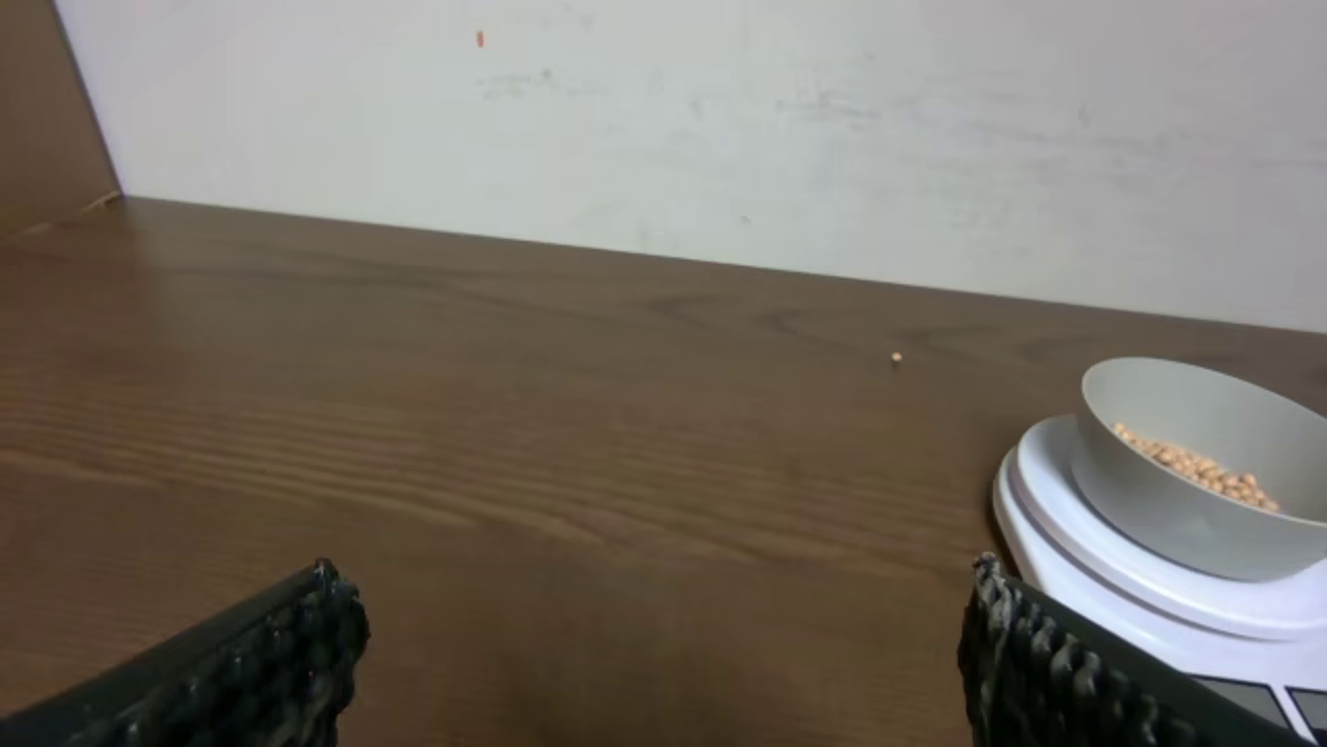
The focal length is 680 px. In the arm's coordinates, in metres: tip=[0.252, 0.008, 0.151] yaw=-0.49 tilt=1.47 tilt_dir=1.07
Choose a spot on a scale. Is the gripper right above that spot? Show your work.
Scale: pixel (1236, 631)
Where the gripper would land: below the picture
Offset right in the picture ≈ 0.245 m
Offset up in the picture ≈ 0.114 m
Picture right, in the arm's axes = (cos(yaw), sin(yaw)) = (cos(-0.49), sin(-0.49)) = (0.882, -0.471)
Picture up, in the arm's axes = (-sin(yaw), cos(yaw)) = (0.471, 0.882)
Move = offset right · picture right + offset up · picture up = 0.245 · (0.882, -0.471) + 0.114 · (0.471, 0.882) = (0.270, -0.015) m
New position = tip + move = (0.252, 0.008) + (0.270, -0.015) = (0.522, -0.007) m
Length of the move = √(0.270² + (-0.015)²) = 0.270 m
Lined up (within 0.02 m)? 0.270 ≥ 0.02, so no
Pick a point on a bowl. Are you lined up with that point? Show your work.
Bowl: pixel (1187, 405)
Where the gripper would land: below the picture
Offset right in the picture ≈ 0.276 m
Offset up in the picture ≈ 0.221 m
Picture right, in the arm's axes = (cos(yaw), sin(yaw)) = (cos(-0.49), sin(-0.49)) = (0.882, -0.471)
Picture up, in the arm's axes = (-sin(yaw), cos(yaw)) = (0.471, 0.882)
Move = offset right · picture right + offset up · picture up = 0.276 · (0.882, -0.471) + 0.221 · (0.471, 0.882) = (0.348, 0.065) m
New position = tip + move = (0.252, 0.008) + (0.348, 0.065) = (0.600, 0.073) m
Length of the move = √(0.348² + 0.065²) = 0.354 m
Lined up (within 0.02 m)? 0.354 ≥ 0.02, so no
